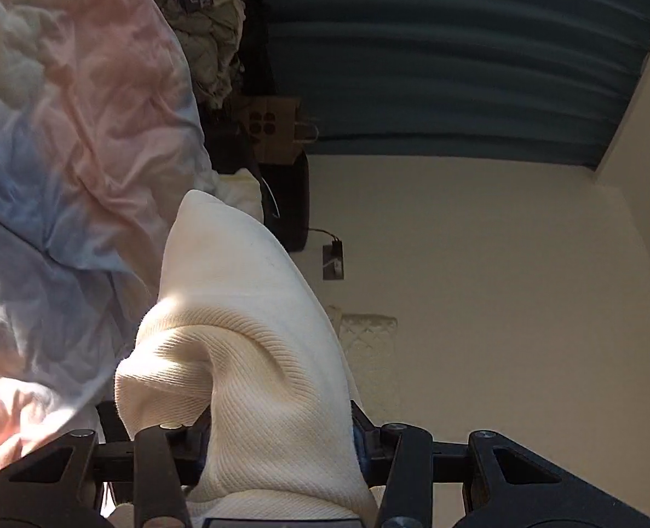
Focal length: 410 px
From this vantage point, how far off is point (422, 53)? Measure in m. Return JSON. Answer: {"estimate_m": 1.61}
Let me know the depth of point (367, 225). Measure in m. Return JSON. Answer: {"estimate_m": 1.87}
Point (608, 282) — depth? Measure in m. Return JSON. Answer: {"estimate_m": 1.67}
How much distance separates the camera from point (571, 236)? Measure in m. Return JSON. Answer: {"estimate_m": 1.82}
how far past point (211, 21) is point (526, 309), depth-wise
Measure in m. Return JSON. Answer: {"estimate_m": 0.64}
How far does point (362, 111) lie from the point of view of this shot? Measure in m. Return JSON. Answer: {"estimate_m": 1.91}
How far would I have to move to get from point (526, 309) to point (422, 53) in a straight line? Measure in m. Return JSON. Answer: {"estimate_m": 1.21}
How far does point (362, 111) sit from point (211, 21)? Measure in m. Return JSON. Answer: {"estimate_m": 1.06}
